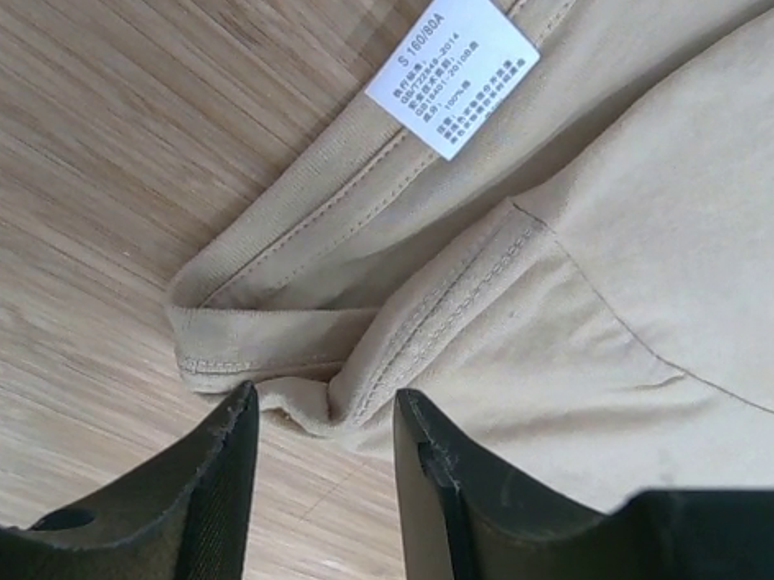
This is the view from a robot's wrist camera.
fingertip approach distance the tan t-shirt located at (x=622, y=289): 49 mm
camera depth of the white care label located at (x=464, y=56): 147 mm
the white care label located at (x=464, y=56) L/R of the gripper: right
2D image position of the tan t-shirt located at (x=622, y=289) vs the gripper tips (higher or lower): higher
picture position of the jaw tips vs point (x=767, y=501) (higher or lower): higher
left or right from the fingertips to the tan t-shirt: right
